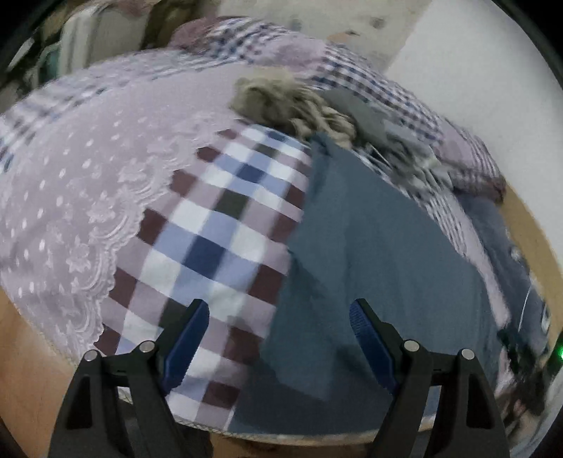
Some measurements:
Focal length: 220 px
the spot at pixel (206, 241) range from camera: 6.2 inches.
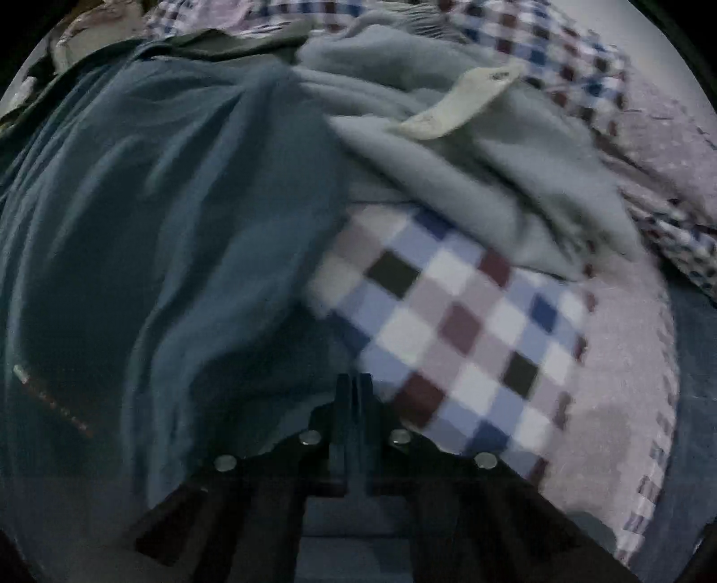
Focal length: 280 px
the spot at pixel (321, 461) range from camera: 3.0 inches.
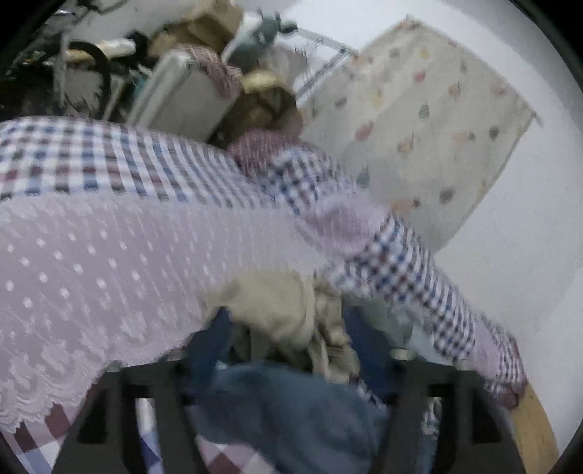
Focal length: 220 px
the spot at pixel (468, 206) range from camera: 36.9 inches.
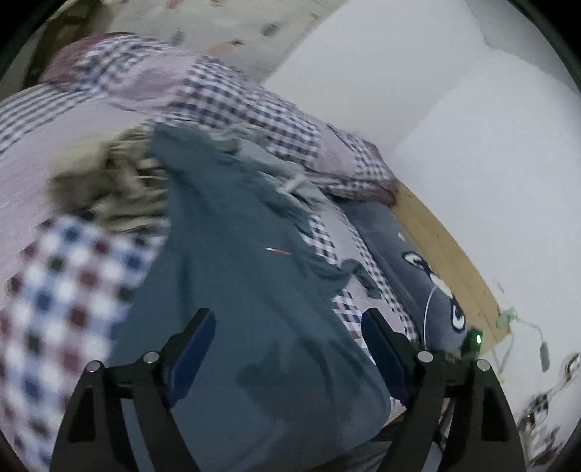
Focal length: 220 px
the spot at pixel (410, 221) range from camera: 48.0 inches.
